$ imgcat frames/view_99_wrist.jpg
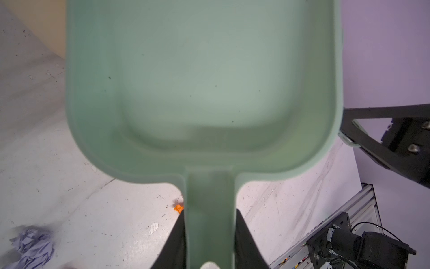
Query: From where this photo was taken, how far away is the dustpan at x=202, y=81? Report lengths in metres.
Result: 0.093 meters
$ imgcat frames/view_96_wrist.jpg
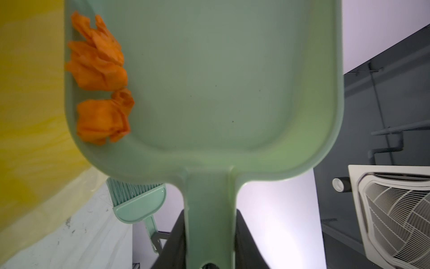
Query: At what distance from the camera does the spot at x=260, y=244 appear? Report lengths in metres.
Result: 0.789 meters
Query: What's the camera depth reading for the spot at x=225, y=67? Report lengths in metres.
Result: 0.098 meters
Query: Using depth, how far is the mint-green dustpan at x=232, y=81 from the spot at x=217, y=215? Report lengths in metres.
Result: 0.074 meters
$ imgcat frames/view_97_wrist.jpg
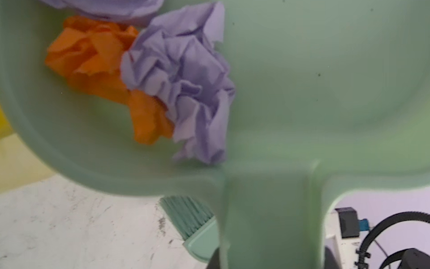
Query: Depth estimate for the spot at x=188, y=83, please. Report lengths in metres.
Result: 0.098 meters
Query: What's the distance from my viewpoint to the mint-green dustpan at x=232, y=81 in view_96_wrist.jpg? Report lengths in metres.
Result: 0.098 meters
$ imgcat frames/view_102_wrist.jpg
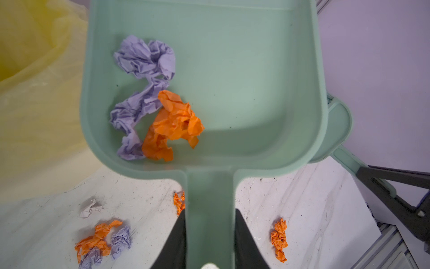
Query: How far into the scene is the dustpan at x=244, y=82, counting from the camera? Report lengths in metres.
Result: 0.117 meters
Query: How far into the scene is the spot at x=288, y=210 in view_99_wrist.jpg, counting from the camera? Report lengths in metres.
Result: 0.387 meters
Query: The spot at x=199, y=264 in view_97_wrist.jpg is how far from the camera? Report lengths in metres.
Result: 0.587 meters
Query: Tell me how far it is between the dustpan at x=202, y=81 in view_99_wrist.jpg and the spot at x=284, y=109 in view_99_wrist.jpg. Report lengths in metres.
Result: 0.055 meters
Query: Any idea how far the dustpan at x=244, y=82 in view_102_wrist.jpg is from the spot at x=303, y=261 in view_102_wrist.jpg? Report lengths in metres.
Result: 0.484 meters
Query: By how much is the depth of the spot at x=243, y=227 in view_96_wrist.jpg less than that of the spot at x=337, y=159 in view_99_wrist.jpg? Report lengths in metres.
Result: 0.429 meters
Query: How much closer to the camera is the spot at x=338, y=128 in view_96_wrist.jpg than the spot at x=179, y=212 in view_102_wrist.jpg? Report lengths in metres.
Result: 0.260 meters
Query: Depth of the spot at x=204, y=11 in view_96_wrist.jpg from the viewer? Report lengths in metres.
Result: 0.099 meters
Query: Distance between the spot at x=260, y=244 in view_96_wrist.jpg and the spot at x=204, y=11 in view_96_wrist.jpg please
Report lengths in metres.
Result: 0.963 meters
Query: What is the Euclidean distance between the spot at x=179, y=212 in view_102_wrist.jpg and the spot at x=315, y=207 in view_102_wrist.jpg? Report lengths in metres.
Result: 0.393 meters
